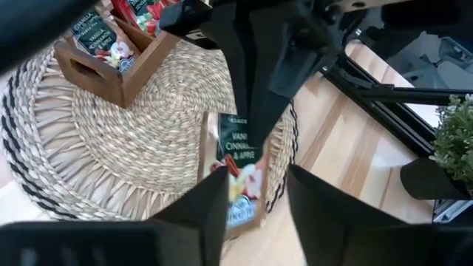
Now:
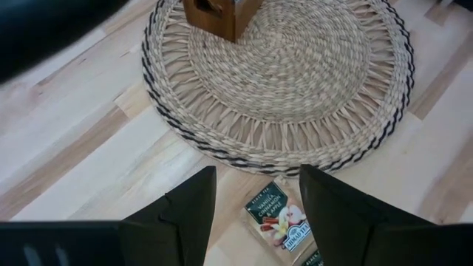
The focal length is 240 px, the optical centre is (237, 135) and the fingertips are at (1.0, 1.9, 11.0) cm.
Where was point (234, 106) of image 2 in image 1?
[128, 177]
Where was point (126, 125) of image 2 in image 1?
out of view
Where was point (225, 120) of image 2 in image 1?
[117, 195]
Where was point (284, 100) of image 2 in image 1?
[184, 169]
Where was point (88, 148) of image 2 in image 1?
out of view
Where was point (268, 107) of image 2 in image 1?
[167, 177]
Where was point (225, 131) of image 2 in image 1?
[117, 209]
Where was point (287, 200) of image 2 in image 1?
out of view
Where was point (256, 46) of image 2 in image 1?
[155, 108]
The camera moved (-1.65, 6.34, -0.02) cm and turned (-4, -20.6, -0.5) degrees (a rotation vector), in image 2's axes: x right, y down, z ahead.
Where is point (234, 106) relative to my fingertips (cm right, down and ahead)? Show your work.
Match in image 1: (128, 177)
Lens distortion: small
With the camera's turn undone = (128, 177) rotated by (4, 20.6, 0.5) degrees = (221, 156)
Disparity in y = 156 − 106 = 50 px
Pixels from centre = 156 − 135 = 21 px
Depth = (focal length × move down − pixels from centre × move ahead) / disparity = (240 × 6.34 − 21 × (-0.02)) / 50 = (1521.6 − (-0.42)) / 50 = 1522.02 / 50 = 30.4 cm
Right of the camera = (x − centre x) × depth / focal length = (234 − 237) × 30.4 / 240 = -0.4 cm
Down from the camera = (y − centre y) × depth / focal length = (106 − 135) × 30.4 / 240 = -3.7 cm
Offset = (right, down, depth) − fingertips = (-0.4, -3.7, 30.4) − (1.0, 1.9, 11.0) = (-1.4, -5.6, 19.4) cm
If I closed now, would that point be between the fingertips? no
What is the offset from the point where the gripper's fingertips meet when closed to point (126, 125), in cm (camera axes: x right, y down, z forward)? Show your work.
Match in image 1: out of view, so can't triangulate
Depth ≈ 29.3 cm
Right of the camera ≈ -13.7 cm
Down from the camera ≈ -1.1 cm
Offset = (right, down, depth) − fingertips = (-13.7, -1.1, 29.3) − (1.0, 1.9, 11.0) = (-14.7, -3.0, 18.3) cm
If I closed now, would that point be between the fingertips? no
